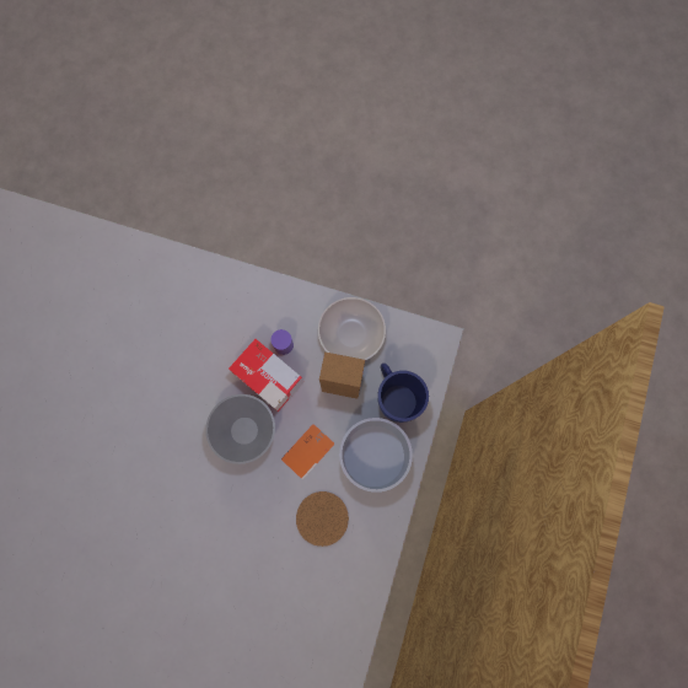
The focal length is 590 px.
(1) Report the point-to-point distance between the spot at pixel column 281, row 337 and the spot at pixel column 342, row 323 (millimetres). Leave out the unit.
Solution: 122
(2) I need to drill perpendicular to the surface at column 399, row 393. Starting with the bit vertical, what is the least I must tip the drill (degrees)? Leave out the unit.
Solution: 1
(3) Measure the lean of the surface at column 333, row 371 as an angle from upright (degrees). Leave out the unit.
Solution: 90
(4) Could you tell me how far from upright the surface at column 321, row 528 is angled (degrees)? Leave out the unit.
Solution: 90
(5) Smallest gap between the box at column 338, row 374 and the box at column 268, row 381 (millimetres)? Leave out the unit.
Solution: 36
